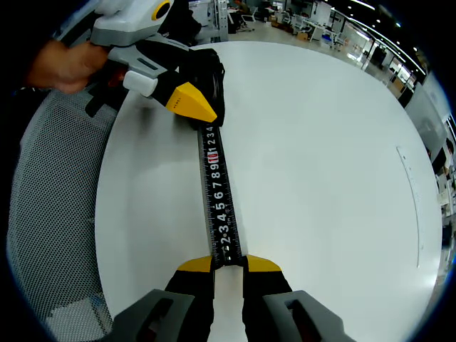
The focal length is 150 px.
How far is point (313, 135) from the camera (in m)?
0.165
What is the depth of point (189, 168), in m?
0.153
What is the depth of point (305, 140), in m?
0.162
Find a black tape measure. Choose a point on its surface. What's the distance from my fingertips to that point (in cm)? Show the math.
Where the fingertips would meet: at (235, 249), depth ≈ 12.5 cm
Black tape measure: at (221, 217), depth ≈ 11.8 cm
Forward = object depth - fingertip depth = 11.8 - 12.5 = -0.7 cm
Right of the fingertips ≈ -1.2 cm
Down from the fingertips ≈ -3.2 cm
Total distance = √(forward² + right² + down²) = √((-0.7)² + (-1.2)² + (-3.2)²) = 3.5 cm
